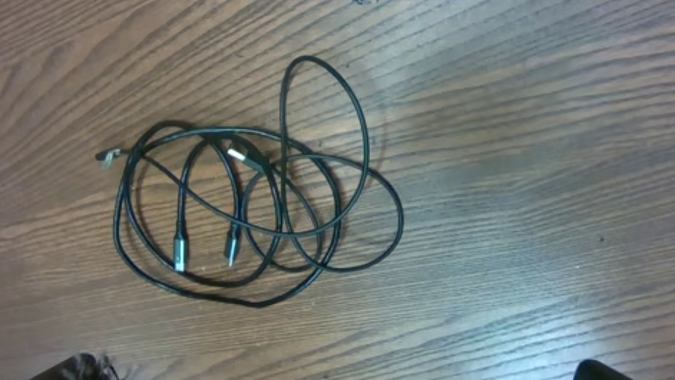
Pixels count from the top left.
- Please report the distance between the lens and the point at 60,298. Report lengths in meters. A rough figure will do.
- 0.44 m
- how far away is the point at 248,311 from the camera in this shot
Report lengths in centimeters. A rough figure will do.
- 39 cm
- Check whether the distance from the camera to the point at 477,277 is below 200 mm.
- no
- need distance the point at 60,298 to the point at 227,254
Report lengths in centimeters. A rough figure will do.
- 20 cm
